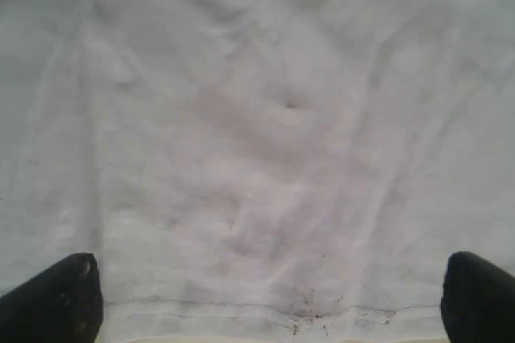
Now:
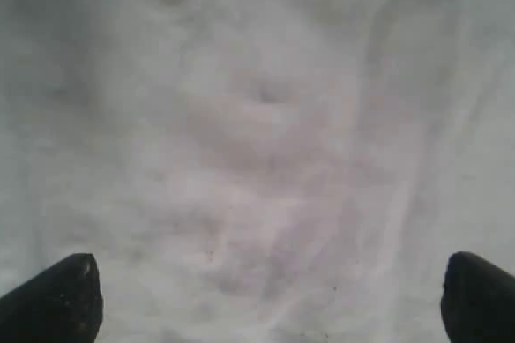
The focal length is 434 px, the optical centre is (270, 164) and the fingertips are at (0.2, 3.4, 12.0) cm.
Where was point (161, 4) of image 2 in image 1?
[215, 22]
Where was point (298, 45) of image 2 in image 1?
[320, 62]
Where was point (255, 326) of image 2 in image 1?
[258, 281]
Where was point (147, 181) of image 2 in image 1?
[187, 163]
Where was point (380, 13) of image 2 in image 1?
[388, 41]
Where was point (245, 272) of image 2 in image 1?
[256, 239]
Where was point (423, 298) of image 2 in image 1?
[387, 265]
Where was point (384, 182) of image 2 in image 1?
[371, 175]
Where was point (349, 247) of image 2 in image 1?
[338, 225]
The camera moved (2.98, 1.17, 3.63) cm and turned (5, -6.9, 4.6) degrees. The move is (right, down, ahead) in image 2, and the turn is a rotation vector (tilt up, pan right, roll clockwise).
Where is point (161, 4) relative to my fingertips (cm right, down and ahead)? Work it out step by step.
Same point in image 1: (215, 22)
Lens distortion: small
Corrected for the turn = (215, 22) rotated by (-5, 6.9, -4.6) degrees = (259, 67)
Parallax in x = 259 - 161 = 98 px
Pixels from centre = 259 - 270 = -11 px
Depth = (focal length * move right - pixels from centre * move ahead) / parallax = (434 * 2.98 - (-11) * 3.63) / 98 = (1293.32 - (-39.93)) / 98 = 1333.25 / 98 = 13.6 cm
Right of the camera = (x - centre x) * depth / focal length = (161 - 270) * 13.6 / 434 = -3.4 cm
Down from the camera = (y - centre y) * depth / focal length = (4 - 164) * 13.6 / 434 = -5.0 cm
Offset = (right, down, depth) - fingertips = (-3.4, -5.0, 13.6) - (0.2, 3.4, 12.0) = (-3.6, -8.4, 1.6) cm
Between the fingers? no
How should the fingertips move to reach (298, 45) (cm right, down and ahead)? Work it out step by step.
Same point in image 1: (320, 62)
Lens distortion: small
Corrected for the turn = (320, 62) rotated by (-5, 6.9, -4.6) degrees = (366, 94)
Parallax in x = 366 - 298 = 68 px
Pixels from centre = 366 - 270 = 96 px
Depth = (focal length * move right - pixels from centre * move ahead) / parallax = (434 * 2.98 - 96 * 3.63) / 68 = (1293.32 - 348.48) / 68 = 944.84 / 68 = 13.9 cm
Right of the camera = (x - centre x) * depth / focal length = (298 - 270) * 13.9 / 434 = 0.9 cm
Down from the camera = (y - centre y) * depth / focal length = (45 - 164) * 13.9 / 434 = -3.8 cm
Offset = (right, down, depth) - fingertips = (0.9, -3.8, 13.9) - (0.2, 3.4, 12.0) = (0.7, -7.2, 1.9) cm
Between the fingers? no
